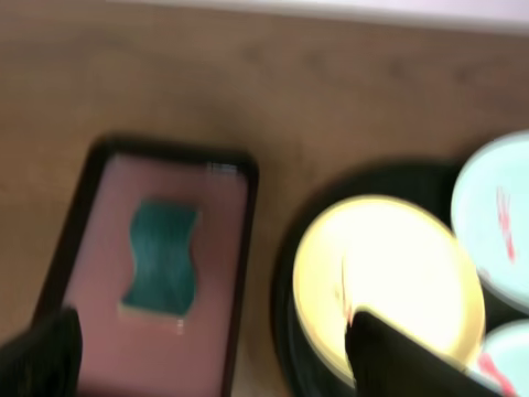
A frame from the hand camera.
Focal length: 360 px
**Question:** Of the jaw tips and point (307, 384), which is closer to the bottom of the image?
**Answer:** Point (307, 384).

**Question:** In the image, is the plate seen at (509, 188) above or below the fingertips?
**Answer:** Above.

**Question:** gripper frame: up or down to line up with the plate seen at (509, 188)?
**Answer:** Down.

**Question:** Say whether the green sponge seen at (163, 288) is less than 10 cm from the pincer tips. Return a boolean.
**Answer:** False

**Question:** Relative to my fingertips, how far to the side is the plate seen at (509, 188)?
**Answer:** Right: 32.1 cm.

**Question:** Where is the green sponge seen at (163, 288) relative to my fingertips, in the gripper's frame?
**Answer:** Left: 4.8 cm, down: 15.5 cm, forward: 19.9 cm.

